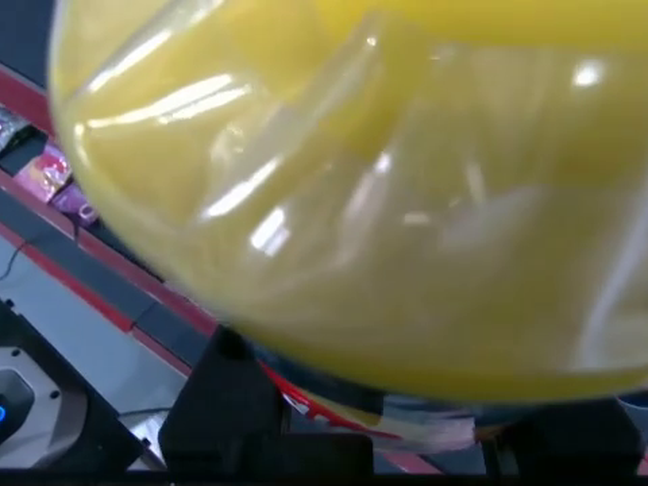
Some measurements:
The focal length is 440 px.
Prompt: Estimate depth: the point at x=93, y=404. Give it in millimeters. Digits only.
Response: 398

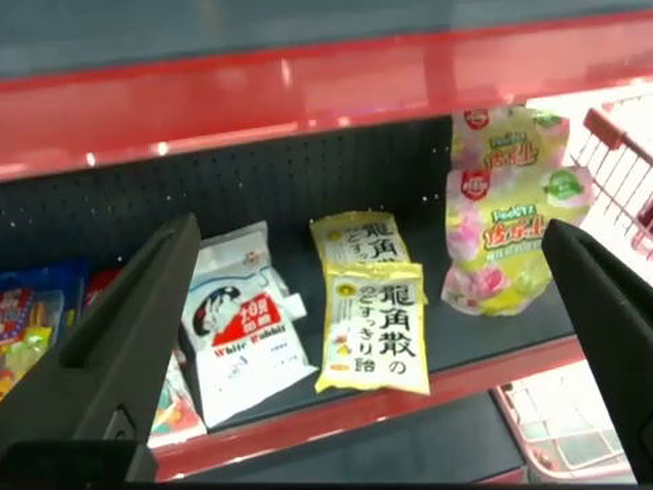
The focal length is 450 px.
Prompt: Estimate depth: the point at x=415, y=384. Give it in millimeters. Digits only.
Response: 510

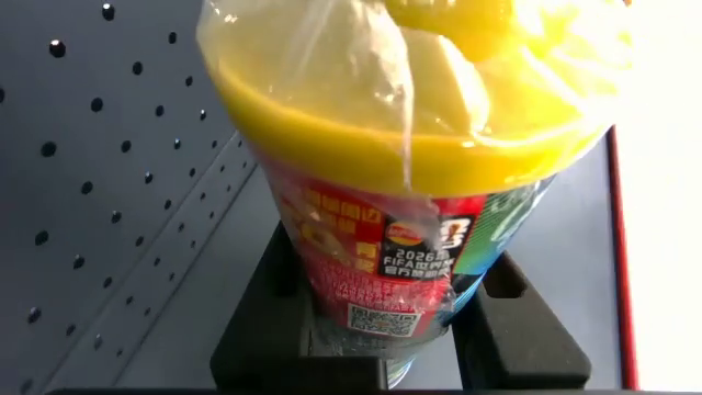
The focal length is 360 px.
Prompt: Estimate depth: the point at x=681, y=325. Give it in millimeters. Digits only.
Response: 251

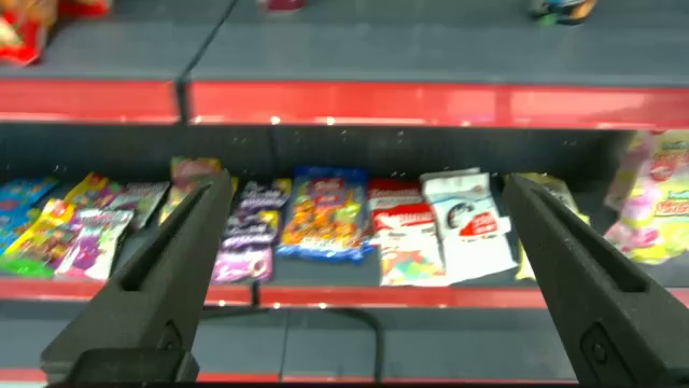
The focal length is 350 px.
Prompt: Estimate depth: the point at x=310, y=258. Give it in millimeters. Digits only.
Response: 676

